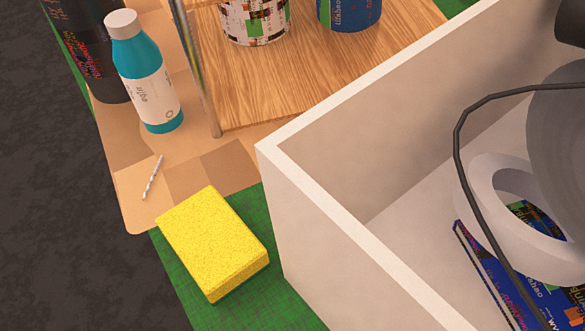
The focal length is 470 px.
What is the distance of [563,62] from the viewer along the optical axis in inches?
19.85

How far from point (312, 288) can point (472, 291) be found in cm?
13.3

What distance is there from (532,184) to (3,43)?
7.315 feet

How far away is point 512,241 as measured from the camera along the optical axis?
309 millimetres

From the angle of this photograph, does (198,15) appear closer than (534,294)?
No

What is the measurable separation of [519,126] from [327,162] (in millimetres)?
265

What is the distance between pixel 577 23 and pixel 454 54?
0.110 meters

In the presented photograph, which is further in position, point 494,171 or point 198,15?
point 198,15

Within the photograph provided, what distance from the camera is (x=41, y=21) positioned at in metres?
2.087

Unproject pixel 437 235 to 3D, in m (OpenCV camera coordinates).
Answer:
(0.124, 0.060, 0.402)

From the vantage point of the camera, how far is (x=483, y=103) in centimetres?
35.5

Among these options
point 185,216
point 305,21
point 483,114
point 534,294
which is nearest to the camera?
point 534,294

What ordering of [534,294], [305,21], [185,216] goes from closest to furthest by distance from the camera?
1. [534,294]
2. [185,216]
3. [305,21]

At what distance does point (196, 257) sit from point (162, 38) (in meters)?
0.357

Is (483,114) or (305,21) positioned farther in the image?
(305,21)

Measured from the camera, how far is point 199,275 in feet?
1.217

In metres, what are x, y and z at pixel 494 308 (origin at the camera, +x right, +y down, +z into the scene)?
(0.156, 0.110, 0.359)

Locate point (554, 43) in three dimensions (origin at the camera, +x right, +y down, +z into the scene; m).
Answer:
(0.254, -0.118, 0.451)

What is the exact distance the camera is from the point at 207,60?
0.577m

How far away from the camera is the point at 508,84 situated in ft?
1.428

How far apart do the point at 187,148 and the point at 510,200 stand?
12.56 inches

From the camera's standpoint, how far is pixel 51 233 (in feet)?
4.476

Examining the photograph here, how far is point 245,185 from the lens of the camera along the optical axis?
45.8 centimetres
